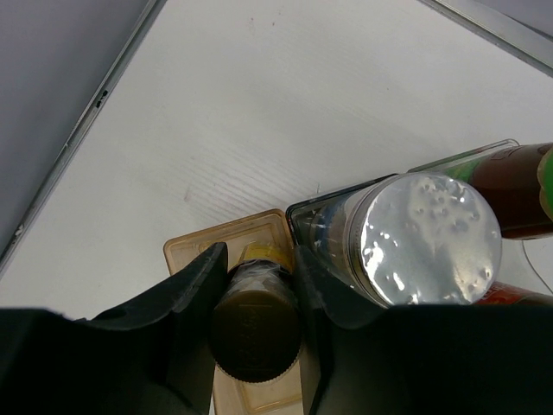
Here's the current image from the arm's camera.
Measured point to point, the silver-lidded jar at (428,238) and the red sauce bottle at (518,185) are 7.1 cm apart.
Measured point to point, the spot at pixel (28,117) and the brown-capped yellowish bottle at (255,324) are 27.8 cm apart.
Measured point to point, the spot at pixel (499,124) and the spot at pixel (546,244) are 10.9 cm apart.
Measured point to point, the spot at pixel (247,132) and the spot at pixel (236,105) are 2.5 cm apart.
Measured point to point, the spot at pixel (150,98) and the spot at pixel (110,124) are 4.1 cm apart.
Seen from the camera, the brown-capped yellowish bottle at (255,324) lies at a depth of 8.9 cm.
